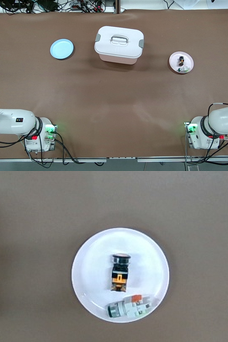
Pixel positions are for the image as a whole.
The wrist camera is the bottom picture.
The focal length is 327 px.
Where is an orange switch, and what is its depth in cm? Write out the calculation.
Pixel: (119, 271)
Edges: (117, 291), (121, 254)
Span in pixels = √((121 − 117)² + (291 − 254)²) = 37 px
Real span ≈ 6.8 cm
Depth = focal length × real span / span in pixels = 327 × 6.8 / 37 = 60.1 cm
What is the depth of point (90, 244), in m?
0.610
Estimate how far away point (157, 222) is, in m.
0.612
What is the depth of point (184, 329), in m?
0.649
